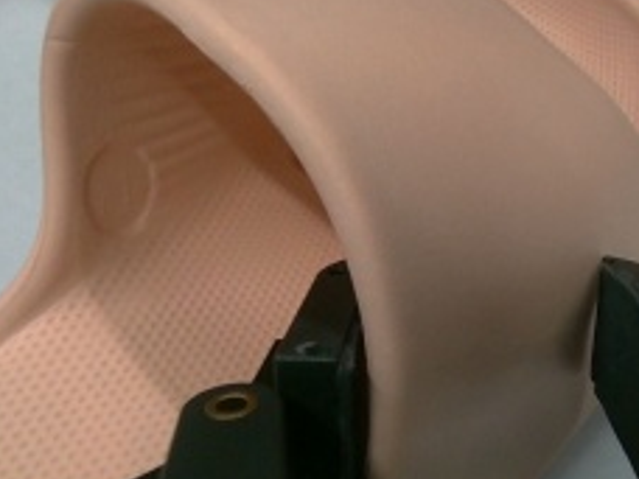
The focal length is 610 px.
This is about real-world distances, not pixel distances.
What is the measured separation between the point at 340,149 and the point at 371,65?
0.046 feet

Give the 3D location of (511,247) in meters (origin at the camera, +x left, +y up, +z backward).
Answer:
(-0.023, -0.001, -0.071)

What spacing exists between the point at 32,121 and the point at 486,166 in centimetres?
16.9

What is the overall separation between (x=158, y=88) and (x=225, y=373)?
0.05 meters

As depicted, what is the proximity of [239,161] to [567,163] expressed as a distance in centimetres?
7.9

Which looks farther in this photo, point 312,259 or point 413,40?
point 312,259

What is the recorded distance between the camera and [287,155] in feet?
0.48

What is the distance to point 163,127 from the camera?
0.411 feet

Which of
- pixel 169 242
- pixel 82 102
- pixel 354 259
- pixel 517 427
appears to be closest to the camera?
pixel 354 259

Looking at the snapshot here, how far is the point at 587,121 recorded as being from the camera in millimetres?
86

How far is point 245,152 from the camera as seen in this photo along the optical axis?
140mm

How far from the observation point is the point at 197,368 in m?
0.11

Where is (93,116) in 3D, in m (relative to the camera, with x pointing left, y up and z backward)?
(0.038, 0.021, -0.113)

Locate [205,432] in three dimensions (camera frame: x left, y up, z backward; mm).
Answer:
(11, -20, -64)

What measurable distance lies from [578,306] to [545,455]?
0.085 ft

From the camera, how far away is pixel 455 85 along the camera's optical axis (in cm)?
7.4

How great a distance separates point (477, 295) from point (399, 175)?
0.02 metres

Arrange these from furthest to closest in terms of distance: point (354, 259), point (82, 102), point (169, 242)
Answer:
1. point (169, 242)
2. point (82, 102)
3. point (354, 259)

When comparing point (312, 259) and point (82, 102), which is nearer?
point (82, 102)

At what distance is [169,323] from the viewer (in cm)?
12.4

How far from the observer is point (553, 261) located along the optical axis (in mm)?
77

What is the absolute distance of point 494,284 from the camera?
0.229 feet

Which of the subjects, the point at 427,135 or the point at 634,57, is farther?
the point at 634,57
